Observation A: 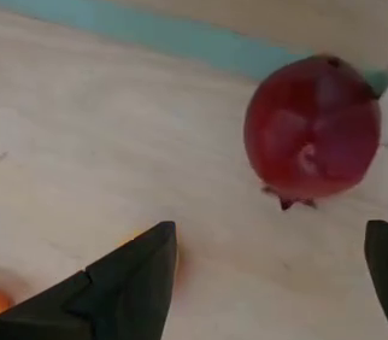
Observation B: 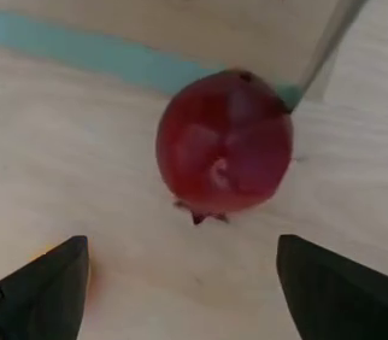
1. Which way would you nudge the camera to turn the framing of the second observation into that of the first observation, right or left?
left
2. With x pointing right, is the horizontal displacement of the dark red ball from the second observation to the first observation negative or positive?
positive
